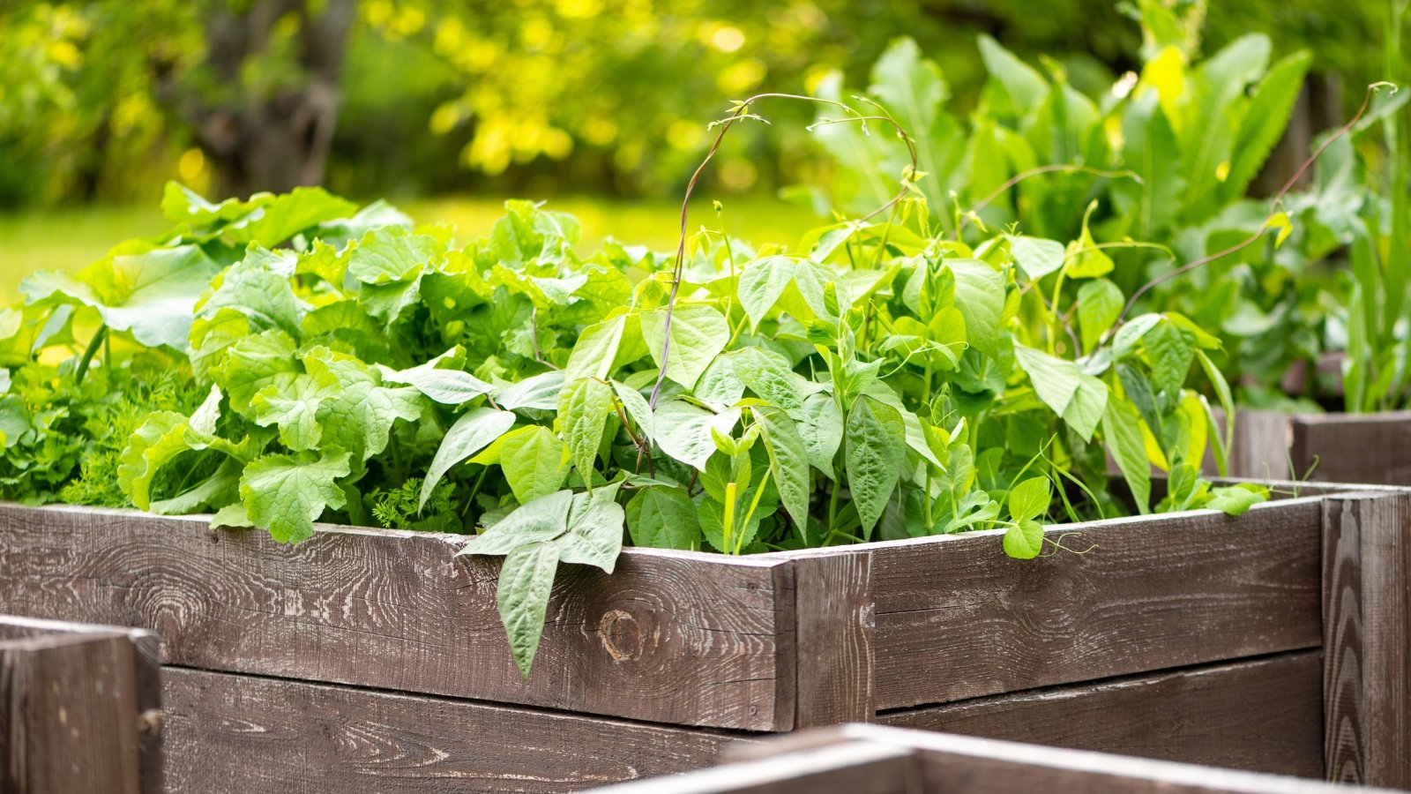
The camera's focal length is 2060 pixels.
Input: If you measured straight from the broad green leaf at pixel x=134, y=290 to the weathered wood plank at pixel x=397, y=740 with a ruler, what would you get?
Output: Approximately 0.57 metres.
